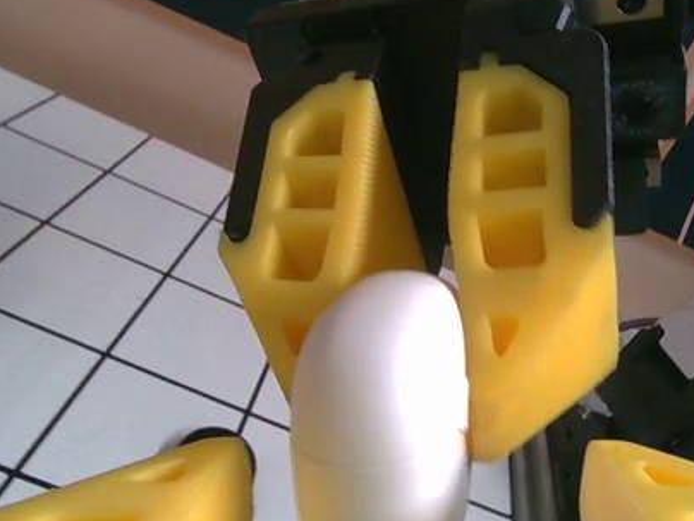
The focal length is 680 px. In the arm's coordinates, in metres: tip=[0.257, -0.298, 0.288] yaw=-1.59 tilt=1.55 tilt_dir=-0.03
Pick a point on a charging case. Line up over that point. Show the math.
Charging case: at (383, 463)
Where the gripper would land: (415, 473)
Offset right in the picture ≈ -0.008 m
Offset up in the picture ≈ -0.009 m
Picture right, in the arm's axes = (cos(yaw), sin(yaw)) = (cos(-1.59), sin(-1.59)) = (-0.019, -1.000)
Picture up, in the arm's axes = (-sin(yaw), cos(yaw)) = (1.000, -0.019)
Move = offset right · picture right + offset up · picture up = -0.008 · (-0.019, -1.000) + (-0.009) · (1.000, -0.019) = (-0.009, 0.008) m
Target = tip + move = (0.257, -0.298) + (-0.009, 0.008) = (0.248, -0.290) m
Distance to move = √((-0.009)² + 0.008²) = 0.012 m
Lined up already (within 0.02 m)? 0.012 < 0.02, so yes
